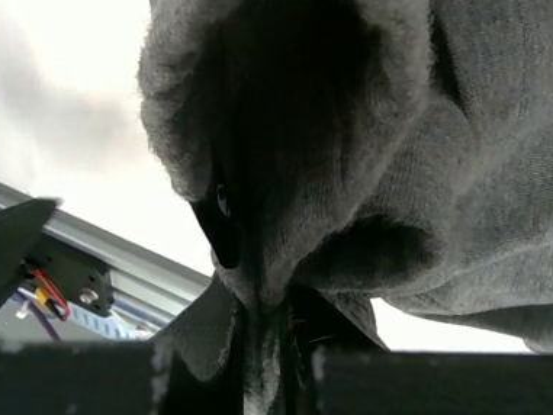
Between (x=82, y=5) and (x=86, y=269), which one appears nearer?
(x=82, y=5)

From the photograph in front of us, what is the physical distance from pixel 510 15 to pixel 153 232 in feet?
0.949

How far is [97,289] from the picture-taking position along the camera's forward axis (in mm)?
439

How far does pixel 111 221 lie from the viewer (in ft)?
1.332

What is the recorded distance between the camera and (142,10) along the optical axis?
0.274 m

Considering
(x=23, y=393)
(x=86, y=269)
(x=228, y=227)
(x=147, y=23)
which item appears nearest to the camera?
(x=23, y=393)

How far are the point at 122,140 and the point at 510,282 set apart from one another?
0.232 m

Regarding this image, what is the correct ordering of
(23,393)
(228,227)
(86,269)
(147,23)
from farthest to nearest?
(86,269) > (147,23) > (228,227) > (23,393)

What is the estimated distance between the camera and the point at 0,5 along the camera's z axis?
1.010 feet

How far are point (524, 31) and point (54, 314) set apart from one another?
0.450m

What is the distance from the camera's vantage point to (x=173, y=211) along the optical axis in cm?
37.0

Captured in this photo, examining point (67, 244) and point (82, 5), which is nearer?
point (82, 5)

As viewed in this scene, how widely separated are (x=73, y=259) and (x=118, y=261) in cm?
3.5

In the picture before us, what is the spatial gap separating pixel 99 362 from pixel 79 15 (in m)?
0.295

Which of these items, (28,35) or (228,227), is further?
(28,35)

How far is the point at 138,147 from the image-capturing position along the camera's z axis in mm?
343

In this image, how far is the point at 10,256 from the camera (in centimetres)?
30.1

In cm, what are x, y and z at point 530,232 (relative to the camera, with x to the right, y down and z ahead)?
(9.1, 0.9, 20.3)

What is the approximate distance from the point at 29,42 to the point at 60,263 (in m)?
0.181

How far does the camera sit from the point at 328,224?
4.42 inches

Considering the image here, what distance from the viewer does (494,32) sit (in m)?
0.165

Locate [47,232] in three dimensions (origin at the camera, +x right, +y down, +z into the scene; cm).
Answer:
(-17.8, 2.0, 43.2)

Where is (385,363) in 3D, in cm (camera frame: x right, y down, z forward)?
(0.7, 1.0, 3.6)
